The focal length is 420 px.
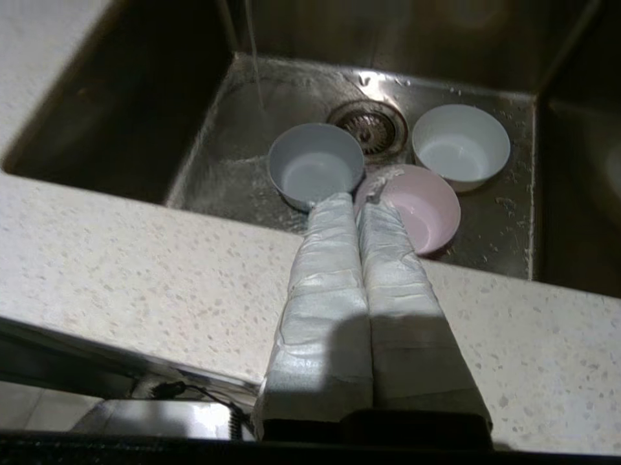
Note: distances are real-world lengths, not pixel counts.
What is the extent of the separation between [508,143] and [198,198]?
0.400 meters

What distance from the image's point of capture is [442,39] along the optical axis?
1.814 ft

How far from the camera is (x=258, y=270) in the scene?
0.262m

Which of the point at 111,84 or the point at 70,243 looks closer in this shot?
the point at 70,243

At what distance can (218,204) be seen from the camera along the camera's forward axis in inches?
21.35

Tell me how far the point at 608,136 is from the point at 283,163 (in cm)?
35.6

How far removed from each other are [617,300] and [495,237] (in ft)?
0.869

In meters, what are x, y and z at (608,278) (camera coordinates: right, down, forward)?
(0.251, 0.039, 0.347)

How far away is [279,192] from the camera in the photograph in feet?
1.765

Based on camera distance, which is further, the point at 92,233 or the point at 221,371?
the point at 92,233

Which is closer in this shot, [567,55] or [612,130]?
[612,130]

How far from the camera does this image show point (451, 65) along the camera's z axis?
582mm

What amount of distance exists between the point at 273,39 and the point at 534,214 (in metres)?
0.438

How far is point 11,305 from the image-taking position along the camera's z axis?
261 mm

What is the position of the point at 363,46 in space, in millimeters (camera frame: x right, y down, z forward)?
(75, -265, 595)

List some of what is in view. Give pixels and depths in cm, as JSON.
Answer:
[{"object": "counter", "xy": [92, 258], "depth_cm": 27.3}]

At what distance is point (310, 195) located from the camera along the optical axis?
0.540 m

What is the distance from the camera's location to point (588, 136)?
427mm
